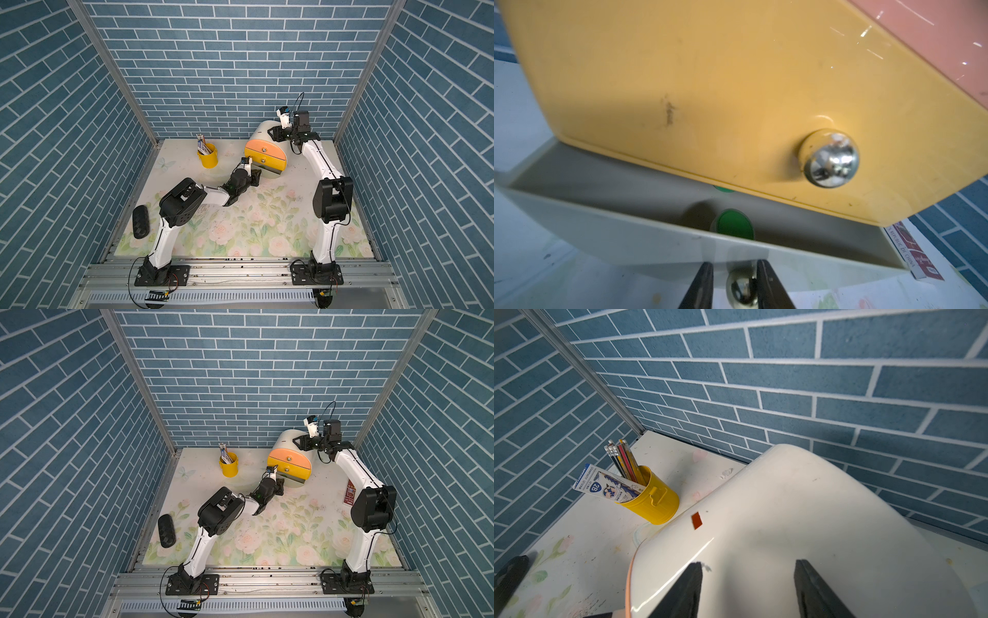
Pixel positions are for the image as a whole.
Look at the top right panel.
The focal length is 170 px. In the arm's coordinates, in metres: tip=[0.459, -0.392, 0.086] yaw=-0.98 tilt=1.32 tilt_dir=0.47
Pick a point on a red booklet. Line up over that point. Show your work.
Red booklet: at (913, 251)
Going straight down, the gripper lands at: (735, 263)
Error right in the picture ≈ 0.355 m
Error up in the picture ≈ 0.086 m
Picture right, in the arm's axes = (cos(yaw), sin(yaw)) = (cos(-0.98), sin(-0.98)) = (0.557, -0.830)
Picture up, in the arm's axes = (-sin(yaw), cos(yaw)) = (0.830, 0.557)
Move = error right * picture right + error up * picture up = 0.355 * (0.557, -0.830) + 0.086 * (0.830, 0.557) = (0.269, -0.247) m
New position = tip + move = (0.459, -0.392) + (0.269, -0.247) = (0.728, -0.639) m
Distance to move = sqrt(0.269^2 + (-0.247)^2) = 0.365 m
Lined up already (within 0.02 m)? 0.365 >= 0.02, so no
